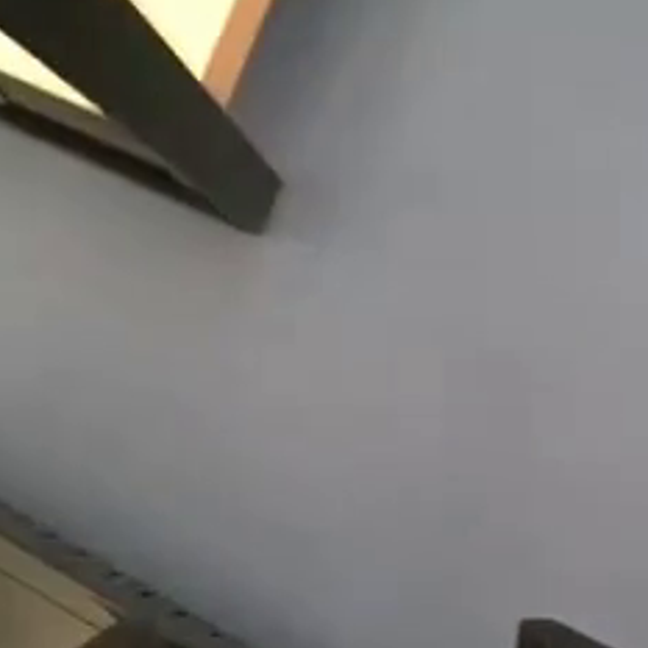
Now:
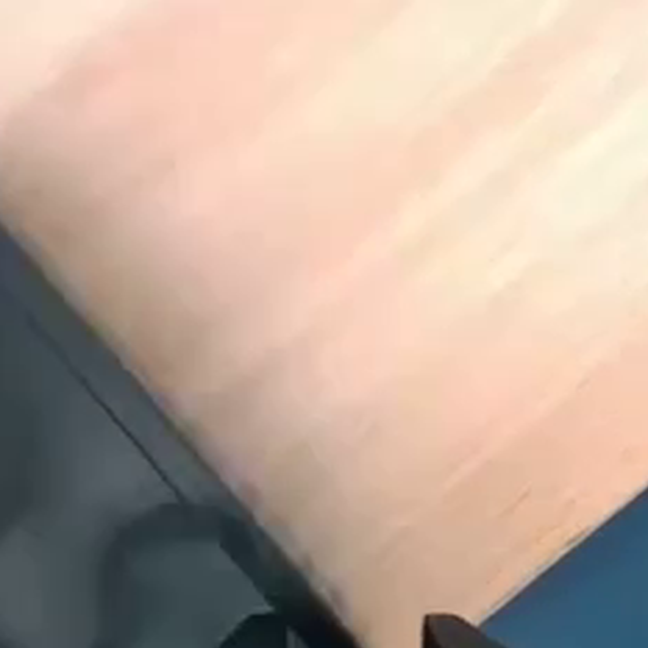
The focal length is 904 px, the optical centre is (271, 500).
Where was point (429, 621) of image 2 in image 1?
on the gripper
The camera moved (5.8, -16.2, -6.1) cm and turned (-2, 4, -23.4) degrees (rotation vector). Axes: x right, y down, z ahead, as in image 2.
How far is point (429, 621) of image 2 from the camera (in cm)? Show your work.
In image 1: it moves with the camera, so can't triangulate
Depth by eye ≈ 10.1 cm
